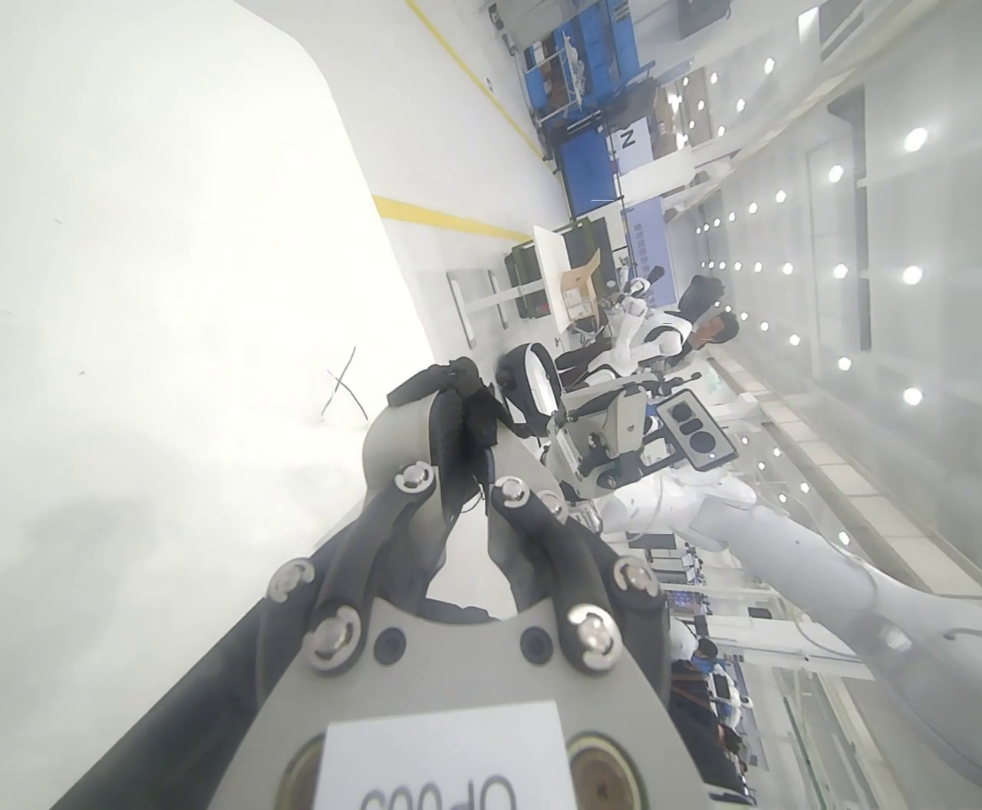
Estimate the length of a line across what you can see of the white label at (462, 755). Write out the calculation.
Actual size ≈ 3.4 cm
Edges: (320, 755), (566, 755)
Size in pixels = 566 - 320 = 246 px
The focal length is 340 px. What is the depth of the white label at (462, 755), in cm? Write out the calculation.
Distance from the camera = focal length × actual size / size in pixels = 340 × 3.4 / 246 = 4.7 cm
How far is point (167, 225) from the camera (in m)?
0.304
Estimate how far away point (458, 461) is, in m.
0.121
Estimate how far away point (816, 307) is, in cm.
491.1
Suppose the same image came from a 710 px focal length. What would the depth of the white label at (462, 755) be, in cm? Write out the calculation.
Distance from the camera = focal length × actual size / size in pixels = 710 × 3.4 / 246 = 9.8 cm
